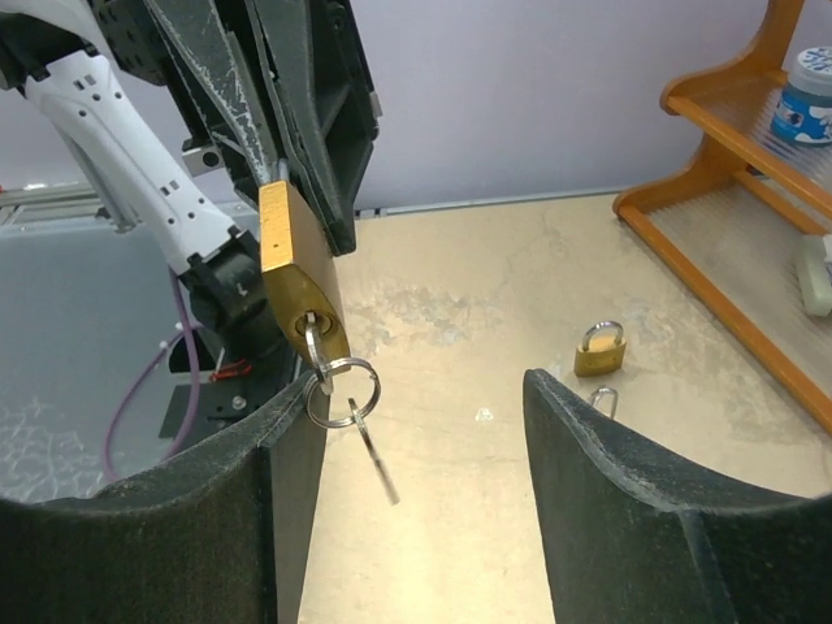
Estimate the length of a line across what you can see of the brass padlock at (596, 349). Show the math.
Actual size ≈ 4.8 cm
Endpoints: (577, 349), (625, 349)
Size in pixels = 625 − 577 = 48 px
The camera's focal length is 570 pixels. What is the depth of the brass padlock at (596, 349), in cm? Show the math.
Distance = focal length × actual size ÷ size in pixels = 570 × 4.8 ÷ 48 = 57.0 cm
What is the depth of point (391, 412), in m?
0.572
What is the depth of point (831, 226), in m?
0.639
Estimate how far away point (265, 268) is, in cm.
11.3
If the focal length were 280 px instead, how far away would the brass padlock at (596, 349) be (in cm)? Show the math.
Distance = focal length × actual size ÷ size in pixels = 280 × 4.8 ÷ 48 = 28.0 cm
